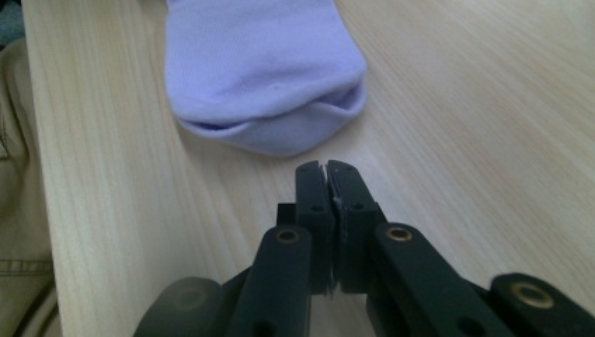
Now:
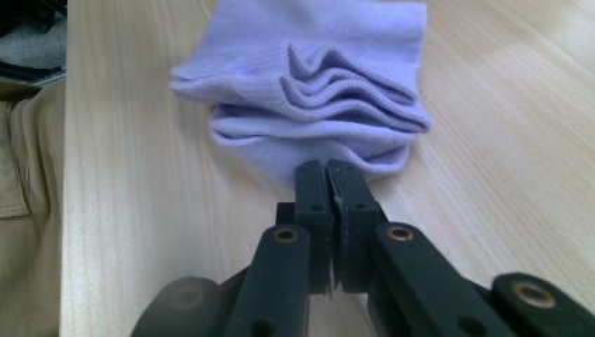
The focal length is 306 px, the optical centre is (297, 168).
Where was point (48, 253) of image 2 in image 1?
[32, 192]
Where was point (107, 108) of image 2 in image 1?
[71, 42]
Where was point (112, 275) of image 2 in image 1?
[89, 167]
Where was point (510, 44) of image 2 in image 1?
out of view
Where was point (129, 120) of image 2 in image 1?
[93, 49]
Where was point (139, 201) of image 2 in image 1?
[107, 112]
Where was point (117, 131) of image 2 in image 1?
[82, 59]
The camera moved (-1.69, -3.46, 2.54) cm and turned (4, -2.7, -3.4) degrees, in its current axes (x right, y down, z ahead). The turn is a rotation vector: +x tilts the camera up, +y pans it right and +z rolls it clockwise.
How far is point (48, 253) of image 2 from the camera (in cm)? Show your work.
In image 1: (32, 192)
Lens distortion: small
With the camera's turn undone = (32, 192) rotated by (-4, 2.7, 3.4) degrees = (53, 197)
Shift in y = 197 - 253 = -56 px
Pixels from centre = 197 - 168 = 29 px
Depth = (focal length * move down - pixels from centre * move ahead) / shift = (306 * (-3.46) - 29 * 2.54) / (-56) = (-1058.76 - 73.66) / (-56) = -1132.42 / (-56) = 20.2 cm
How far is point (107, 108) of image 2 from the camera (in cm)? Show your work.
In image 1: (71, 42)
Lens distortion: small
With the camera's turn undone = (71, 42) rotated by (-4, 2.7, 3.4) degrees = (105, 58)
Shift in y = 58 - 108 = -50 px
Pixels from centre = 58 - 168 = -110 px
Depth = (focal length * move down - pixels from centre * move ahead) / shift = (306 * (-3.46) - (-110) * 2.54) / (-50) = (-1058.76 - (-279.4)) / (-50) = -779.36 / (-50) = 15.6 cm
